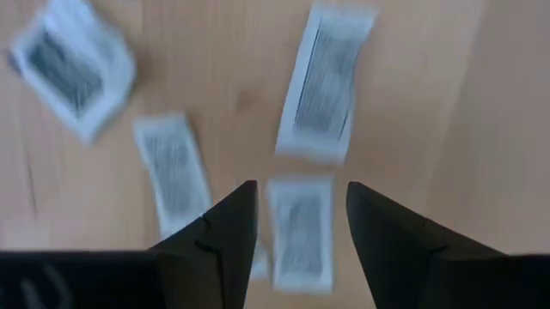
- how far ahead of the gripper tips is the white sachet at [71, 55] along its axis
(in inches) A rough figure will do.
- Approx. 2 in.
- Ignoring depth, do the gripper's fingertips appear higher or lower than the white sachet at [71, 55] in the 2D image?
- Lower.
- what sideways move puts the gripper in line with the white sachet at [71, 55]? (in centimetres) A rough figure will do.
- 11 cm to the left.
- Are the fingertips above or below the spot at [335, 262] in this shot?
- Above.
